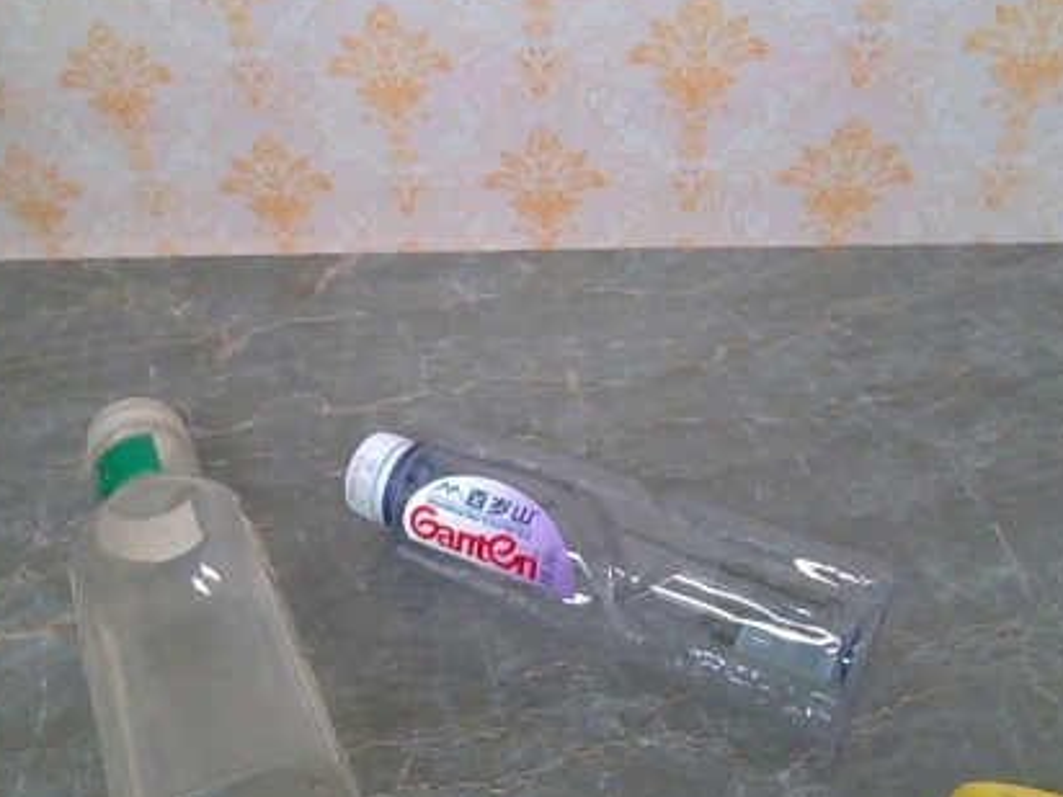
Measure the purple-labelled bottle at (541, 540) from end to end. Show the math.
Physical size ≈ 17.9 cm
Endpoints: (346, 471), (867, 655)
Apparent size = √((867 − 346)² + (655 − 471)²) = 553 px
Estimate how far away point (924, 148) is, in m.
0.47
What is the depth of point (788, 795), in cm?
29.4
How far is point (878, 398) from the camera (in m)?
0.42
